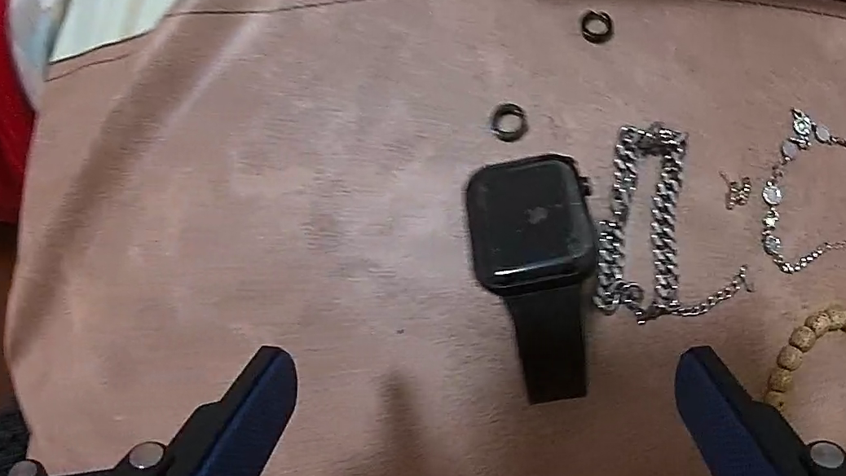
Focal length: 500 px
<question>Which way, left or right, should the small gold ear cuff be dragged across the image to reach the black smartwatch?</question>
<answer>Left.</answer>
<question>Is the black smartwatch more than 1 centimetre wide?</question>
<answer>Yes.</answer>
